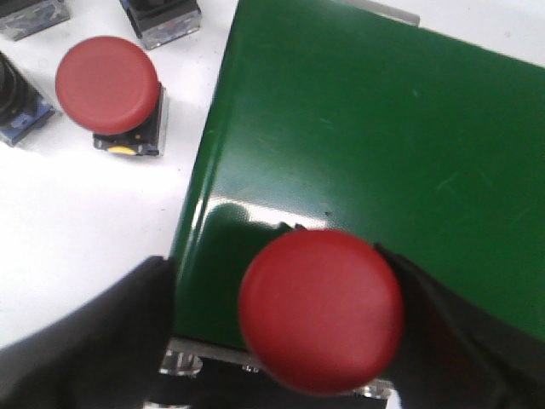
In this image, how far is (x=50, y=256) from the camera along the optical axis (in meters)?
0.223

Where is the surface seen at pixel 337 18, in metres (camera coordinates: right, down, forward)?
(0.028, -0.072, 0.181)

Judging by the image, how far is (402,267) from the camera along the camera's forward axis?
107 mm

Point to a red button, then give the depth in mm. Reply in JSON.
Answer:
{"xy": [321, 309], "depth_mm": 97}

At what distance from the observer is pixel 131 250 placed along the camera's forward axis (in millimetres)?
229

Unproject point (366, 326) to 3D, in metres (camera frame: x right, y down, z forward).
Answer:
(0.022, 0.033, 0.097)

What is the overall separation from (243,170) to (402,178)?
0.069m

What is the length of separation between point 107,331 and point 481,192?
6.43 inches

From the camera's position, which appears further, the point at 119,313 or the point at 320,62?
the point at 320,62

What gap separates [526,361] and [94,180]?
0.706 feet

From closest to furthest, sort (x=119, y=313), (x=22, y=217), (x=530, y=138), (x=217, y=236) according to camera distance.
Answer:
1. (x=119, y=313)
2. (x=217, y=236)
3. (x=530, y=138)
4. (x=22, y=217)

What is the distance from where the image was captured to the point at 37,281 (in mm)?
221

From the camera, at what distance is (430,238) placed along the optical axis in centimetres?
18.0

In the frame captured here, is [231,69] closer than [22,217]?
Yes

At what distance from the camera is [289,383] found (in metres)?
0.096

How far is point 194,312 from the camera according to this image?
164 mm

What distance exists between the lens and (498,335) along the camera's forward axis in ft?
0.254

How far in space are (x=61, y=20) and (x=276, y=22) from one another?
0.133 meters
